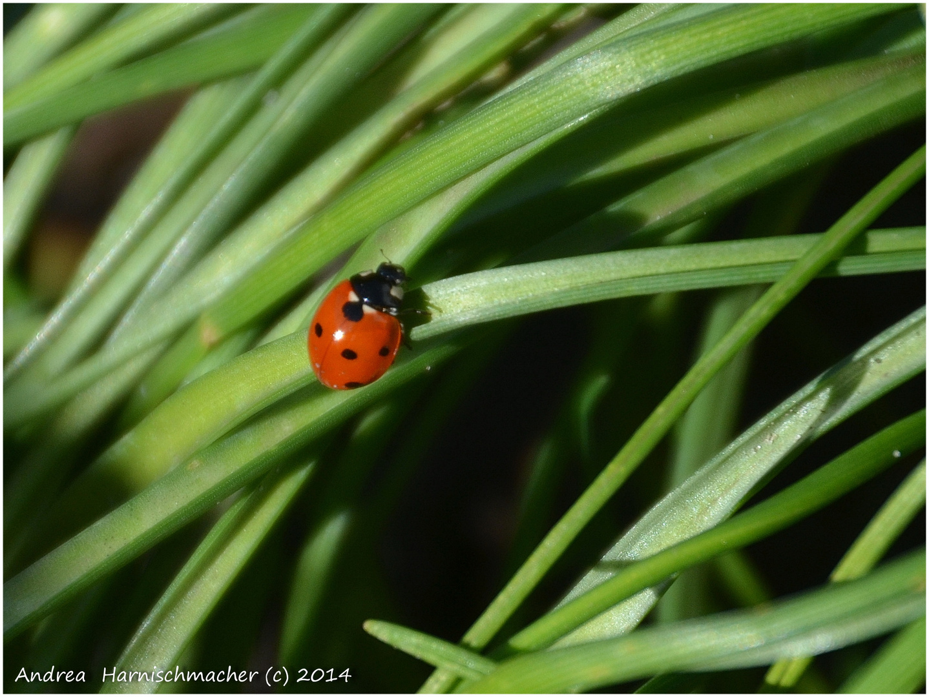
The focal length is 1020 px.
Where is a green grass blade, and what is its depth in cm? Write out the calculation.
Pixel: (629, 277)
Edges: (428, 303), (922, 235)
Size in the image = sqrt((922 - 428)^2 + (303 - 235)^2) = 499 px
Physical size ≈ 2.8 cm
Depth = focal length * physical size / size in the image = 1020 * 2.8 / 499 = 5.7 cm
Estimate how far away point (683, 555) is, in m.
0.05
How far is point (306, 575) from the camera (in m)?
0.07
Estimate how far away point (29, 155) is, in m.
0.08
